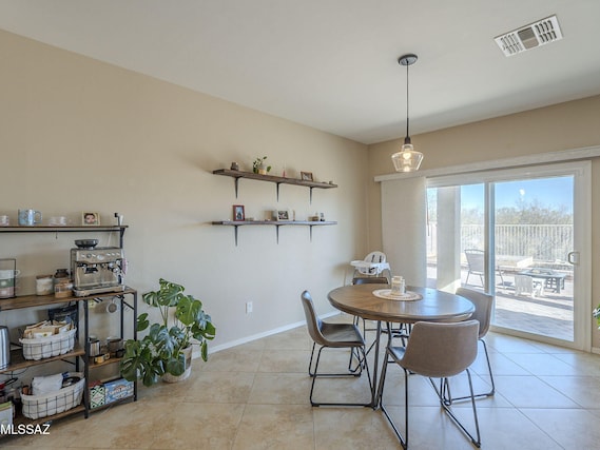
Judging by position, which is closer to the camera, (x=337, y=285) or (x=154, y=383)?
(x=154, y=383)

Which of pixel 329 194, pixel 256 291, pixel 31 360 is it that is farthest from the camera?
pixel 329 194

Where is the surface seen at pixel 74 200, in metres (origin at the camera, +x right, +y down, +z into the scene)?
(-1.76, -0.19, 2.37)

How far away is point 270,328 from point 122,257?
6.49ft

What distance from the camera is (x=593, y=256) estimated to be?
324 cm

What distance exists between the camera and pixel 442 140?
431 cm

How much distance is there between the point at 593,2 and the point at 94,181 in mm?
3637

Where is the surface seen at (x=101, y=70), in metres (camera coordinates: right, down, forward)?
(-1.63, -1.27, 2.50)

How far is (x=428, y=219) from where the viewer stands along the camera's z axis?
14.7 ft

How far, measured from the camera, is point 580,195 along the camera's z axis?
3310mm

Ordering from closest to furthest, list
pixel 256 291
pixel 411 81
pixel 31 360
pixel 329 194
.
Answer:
pixel 31 360 → pixel 411 81 → pixel 256 291 → pixel 329 194

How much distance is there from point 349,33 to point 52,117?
90.0 inches

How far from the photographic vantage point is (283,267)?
12.7ft

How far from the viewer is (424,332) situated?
182 cm

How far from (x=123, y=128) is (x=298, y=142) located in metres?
2.11

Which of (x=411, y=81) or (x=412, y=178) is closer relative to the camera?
(x=411, y=81)

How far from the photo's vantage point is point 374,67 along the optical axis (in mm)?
2665

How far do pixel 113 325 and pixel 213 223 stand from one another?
4.11ft

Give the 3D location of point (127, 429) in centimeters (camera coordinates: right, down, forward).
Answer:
(-113, 134, 199)

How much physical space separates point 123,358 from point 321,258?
2.71m

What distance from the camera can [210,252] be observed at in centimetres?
319

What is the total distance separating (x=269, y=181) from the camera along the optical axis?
12.2ft
